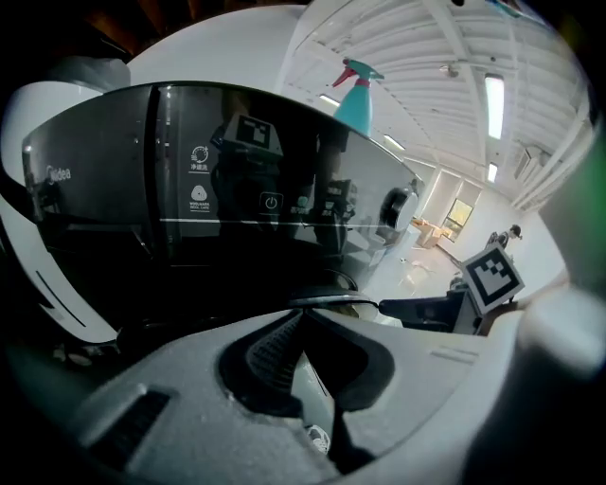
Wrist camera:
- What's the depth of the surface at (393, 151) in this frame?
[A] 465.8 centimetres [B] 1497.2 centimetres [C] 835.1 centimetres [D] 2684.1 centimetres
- [A] 465.8 centimetres
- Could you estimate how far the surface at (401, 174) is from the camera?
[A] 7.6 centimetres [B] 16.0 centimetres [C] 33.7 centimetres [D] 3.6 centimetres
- [B] 16.0 centimetres
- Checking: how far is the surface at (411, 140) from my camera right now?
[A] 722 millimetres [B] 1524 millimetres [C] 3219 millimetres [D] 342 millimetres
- [C] 3219 millimetres
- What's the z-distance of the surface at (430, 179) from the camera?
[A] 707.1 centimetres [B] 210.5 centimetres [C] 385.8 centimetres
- [C] 385.8 centimetres
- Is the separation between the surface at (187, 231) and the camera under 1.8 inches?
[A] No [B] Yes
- [A] No
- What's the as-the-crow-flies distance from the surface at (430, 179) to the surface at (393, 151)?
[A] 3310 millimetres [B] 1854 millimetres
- [B] 1854 millimetres
